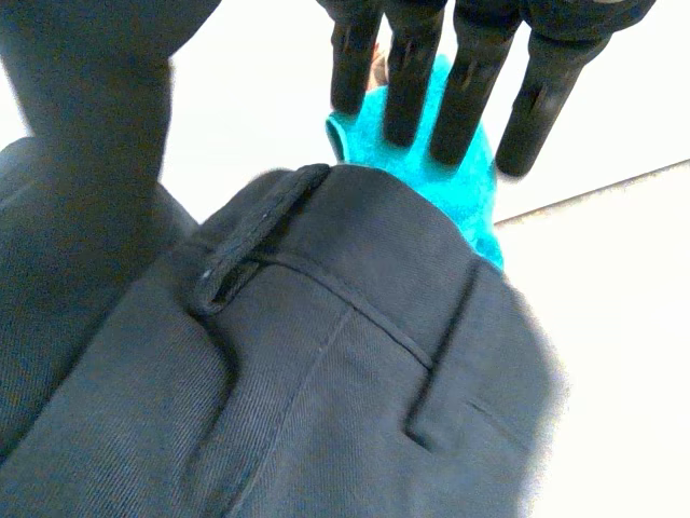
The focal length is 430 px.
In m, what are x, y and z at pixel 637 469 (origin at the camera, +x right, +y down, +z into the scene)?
(0.361, 0.261, 0.512)

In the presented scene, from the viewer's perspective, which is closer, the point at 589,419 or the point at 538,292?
the point at 589,419

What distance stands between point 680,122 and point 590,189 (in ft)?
0.549

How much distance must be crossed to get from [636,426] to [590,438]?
5.7cm

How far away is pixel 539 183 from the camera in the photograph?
79.4 cm

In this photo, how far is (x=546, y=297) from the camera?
28.10 inches

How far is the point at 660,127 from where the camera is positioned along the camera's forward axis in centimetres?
71.7

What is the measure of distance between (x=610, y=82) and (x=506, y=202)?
25.7cm

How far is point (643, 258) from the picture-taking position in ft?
2.186

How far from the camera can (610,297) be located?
25.81 inches

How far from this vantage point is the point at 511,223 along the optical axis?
850mm

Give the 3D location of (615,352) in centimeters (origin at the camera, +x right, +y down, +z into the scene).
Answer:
(39.3, 13.9, 60.5)

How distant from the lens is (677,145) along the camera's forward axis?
2.347ft

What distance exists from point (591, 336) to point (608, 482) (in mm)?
203

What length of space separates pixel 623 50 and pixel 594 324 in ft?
1.436

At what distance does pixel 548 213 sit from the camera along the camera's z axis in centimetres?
81.8

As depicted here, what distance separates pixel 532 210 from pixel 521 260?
11.7 cm

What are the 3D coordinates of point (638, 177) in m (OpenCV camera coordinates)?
(0.531, -0.139, 0.751)

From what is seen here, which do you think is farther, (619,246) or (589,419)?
(619,246)

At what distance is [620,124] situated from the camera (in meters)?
0.723

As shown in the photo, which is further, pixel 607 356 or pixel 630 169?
pixel 630 169
